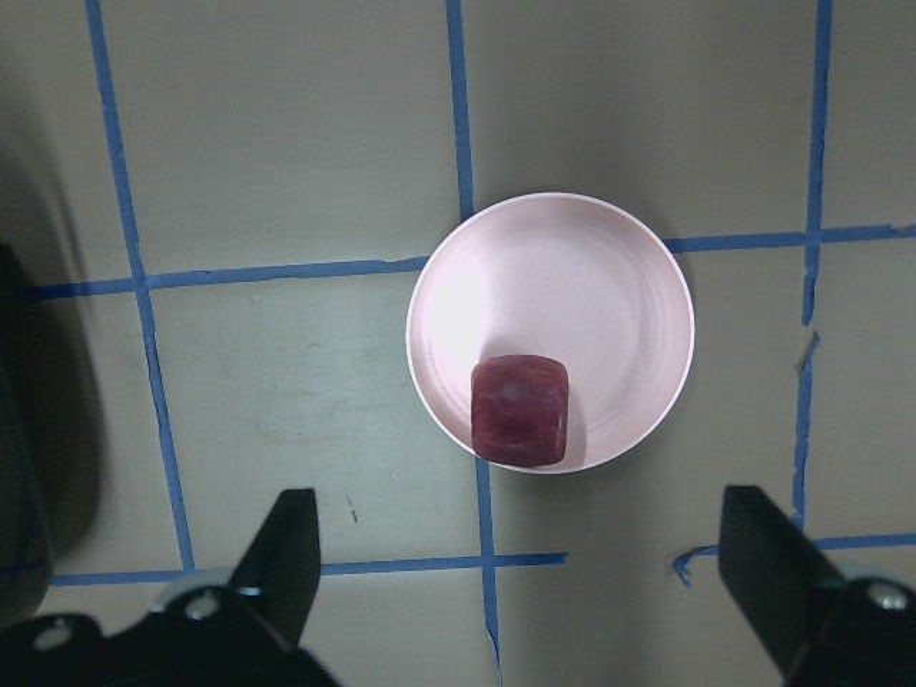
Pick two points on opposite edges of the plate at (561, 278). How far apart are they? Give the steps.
Physical size ~ 19.5 cm
Opposite edges: (407, 333), (693, 333)
Apparent size = 693 - 407 = 286 px
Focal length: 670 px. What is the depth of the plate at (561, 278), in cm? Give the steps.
Distance from the camera = focal length * physical size / apparent size = 670 * 19.5 / 286 = 45.7 cm
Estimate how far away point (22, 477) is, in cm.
46.2
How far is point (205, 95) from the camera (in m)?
0.451
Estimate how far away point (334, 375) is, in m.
0.495
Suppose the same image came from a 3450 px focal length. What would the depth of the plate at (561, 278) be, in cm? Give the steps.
Distance from the camera = focal length * physical size / apparent size = 3450 * 19.5 / 286 = 235.2 cm
